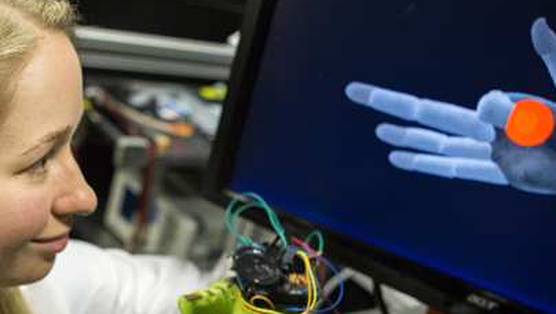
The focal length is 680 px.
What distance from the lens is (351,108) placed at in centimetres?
77

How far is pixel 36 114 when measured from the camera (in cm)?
54

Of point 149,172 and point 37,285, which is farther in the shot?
point 149,172

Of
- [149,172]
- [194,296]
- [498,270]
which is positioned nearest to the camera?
[194,296]

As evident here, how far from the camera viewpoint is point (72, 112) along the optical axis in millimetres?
578

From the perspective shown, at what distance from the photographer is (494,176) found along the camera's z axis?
0.73 m

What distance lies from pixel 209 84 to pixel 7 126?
0.93 metres

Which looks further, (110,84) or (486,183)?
(110,84)

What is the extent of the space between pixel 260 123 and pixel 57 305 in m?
0.33

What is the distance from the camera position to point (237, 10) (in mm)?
1162

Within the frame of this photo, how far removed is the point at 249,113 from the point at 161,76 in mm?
435

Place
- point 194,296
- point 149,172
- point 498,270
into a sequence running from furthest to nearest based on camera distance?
point 149,172 → point 498,270 → point 194,296

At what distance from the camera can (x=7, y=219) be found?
547mm

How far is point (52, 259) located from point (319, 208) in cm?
32

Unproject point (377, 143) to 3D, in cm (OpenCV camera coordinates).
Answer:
(11, -1, 76)

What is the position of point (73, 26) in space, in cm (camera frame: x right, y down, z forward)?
(-19, -12, 64)

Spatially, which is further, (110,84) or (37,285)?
(110,84)

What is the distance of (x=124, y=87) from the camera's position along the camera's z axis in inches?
56.8

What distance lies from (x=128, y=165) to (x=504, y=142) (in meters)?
0.79

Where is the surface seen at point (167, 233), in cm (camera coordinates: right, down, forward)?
(-22, 15, 131)

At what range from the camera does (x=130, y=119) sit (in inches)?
52.5

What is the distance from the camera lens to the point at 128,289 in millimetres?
894

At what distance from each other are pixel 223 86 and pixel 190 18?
0.87 feet
